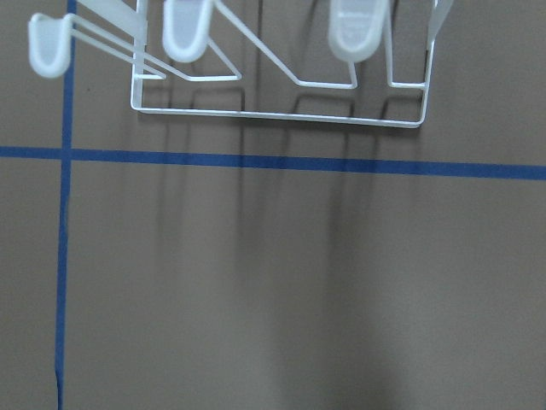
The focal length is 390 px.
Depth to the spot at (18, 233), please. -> Looks like 36.4 centimeters.
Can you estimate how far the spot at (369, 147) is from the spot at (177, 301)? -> Straight line: 20.1 centimeters.
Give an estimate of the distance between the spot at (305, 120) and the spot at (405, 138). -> 7.5 centimeters
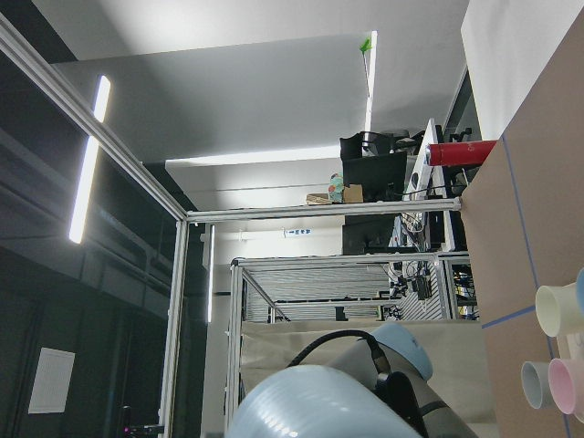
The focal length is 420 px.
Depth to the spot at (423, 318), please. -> Looks like 219.0 centimeters.
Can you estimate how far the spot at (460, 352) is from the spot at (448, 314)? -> Straight line: 16.2 centimeters.
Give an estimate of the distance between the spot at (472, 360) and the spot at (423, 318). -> 50.5 centimeters
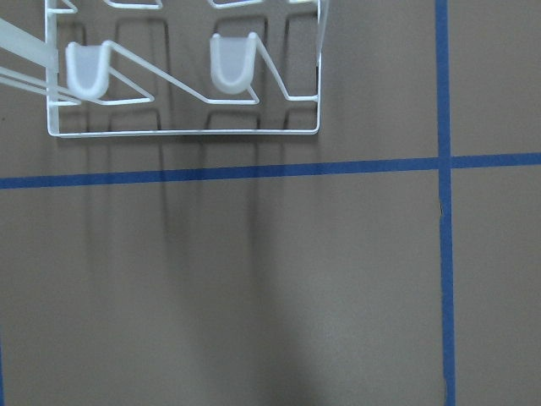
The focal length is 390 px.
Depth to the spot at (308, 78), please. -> Looks like 32.6 centimeters.
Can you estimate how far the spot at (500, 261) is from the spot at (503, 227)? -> Straight line: 2.9 centimeters.
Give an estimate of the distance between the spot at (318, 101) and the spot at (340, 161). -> 5.2 centimeters
